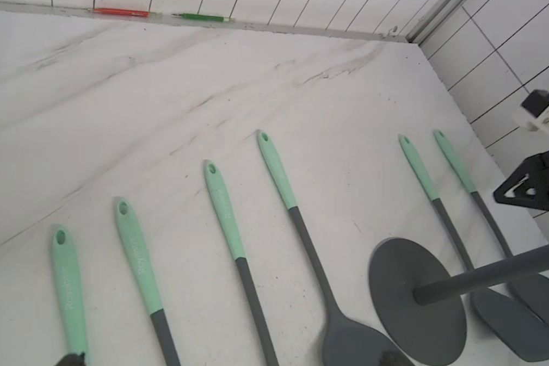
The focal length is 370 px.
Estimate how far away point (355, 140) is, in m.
0.55
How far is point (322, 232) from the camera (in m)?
0.44
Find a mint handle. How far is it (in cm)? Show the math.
Pixel: (133, 240)
Opposite edges: (119, 198), (156, 311)
Apparent size = sqrt((156 - 119)**2 + (311 - 198)**2) = 119 px
Real size ~ 10.5 cm
Distance = focal length * real size / apparent size = 370 * 10.5 / 119 = 32.6 cm
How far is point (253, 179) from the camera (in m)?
0.44
